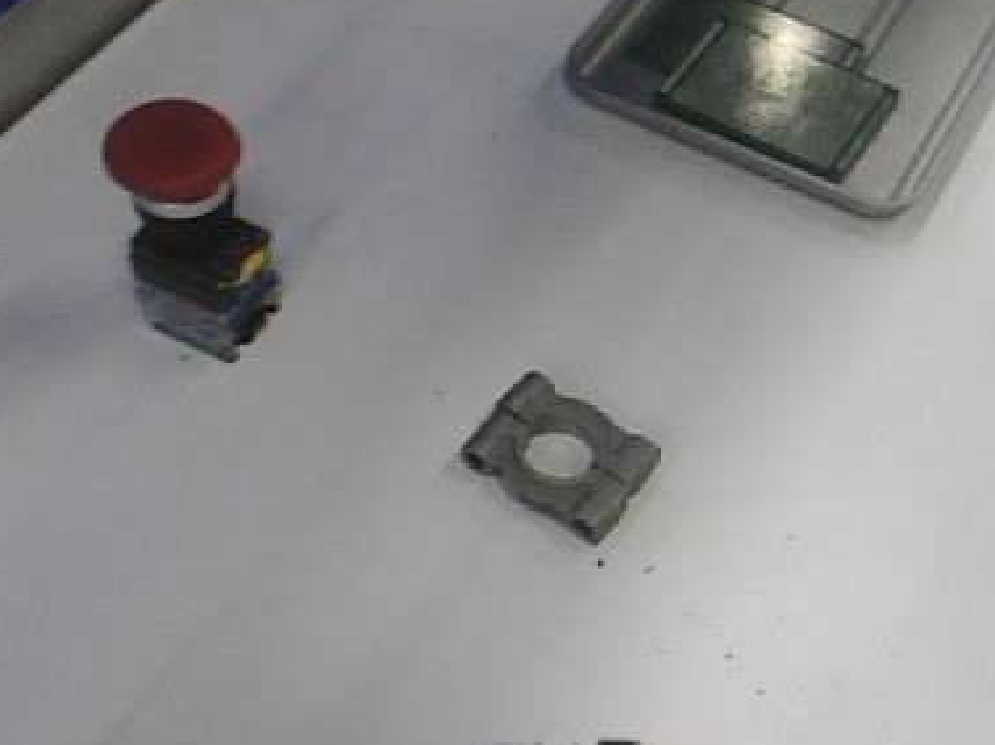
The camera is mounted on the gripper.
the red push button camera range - 37 cm
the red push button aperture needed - 4 cm
